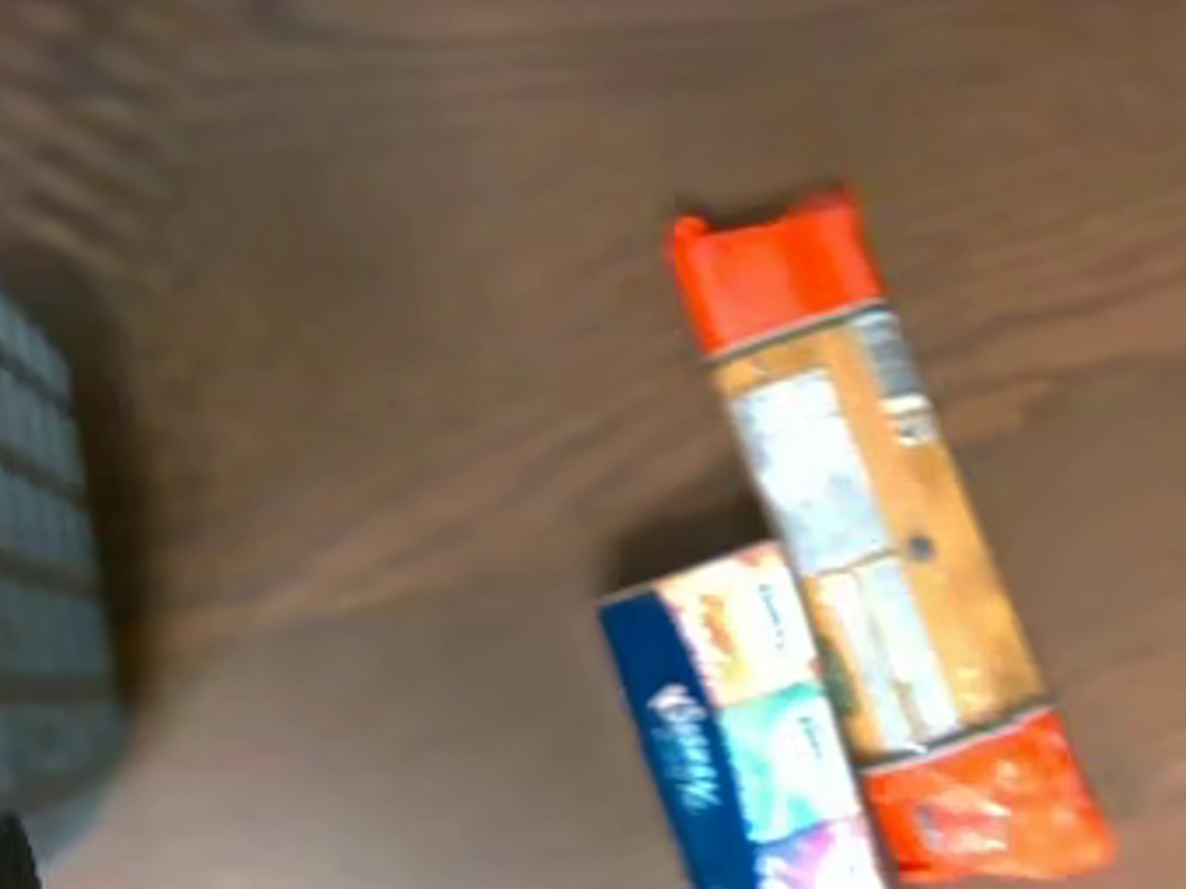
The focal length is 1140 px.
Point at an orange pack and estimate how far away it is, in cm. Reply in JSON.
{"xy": [879, 551], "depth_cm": 46.3}
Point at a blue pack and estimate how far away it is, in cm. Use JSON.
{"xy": [764, 831], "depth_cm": 41.5}
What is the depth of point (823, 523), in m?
0.466
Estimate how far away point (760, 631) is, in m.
0.430
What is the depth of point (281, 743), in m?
0.459
